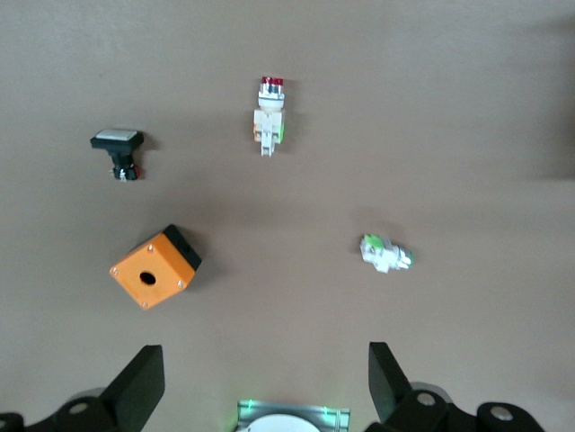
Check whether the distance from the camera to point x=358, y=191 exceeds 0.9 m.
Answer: no
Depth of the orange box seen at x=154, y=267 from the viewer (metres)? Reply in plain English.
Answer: The depth of the orange box seen at x=154, y=267 is 0.434 m.
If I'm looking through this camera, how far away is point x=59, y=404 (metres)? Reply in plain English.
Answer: From the lens, point x=59, y=404 is about 0.670 m away.
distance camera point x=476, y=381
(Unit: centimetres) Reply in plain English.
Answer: From the lens, point x=476, y=381 is about 54.7 cm away.
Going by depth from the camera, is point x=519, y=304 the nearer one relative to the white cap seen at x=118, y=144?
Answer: no
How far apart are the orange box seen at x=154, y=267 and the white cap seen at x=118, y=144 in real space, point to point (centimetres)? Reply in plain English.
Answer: As the crow flies, the orange box seen at x=154, y=267 to the white cap seen at x=118, y=144 is 15.4 cm.
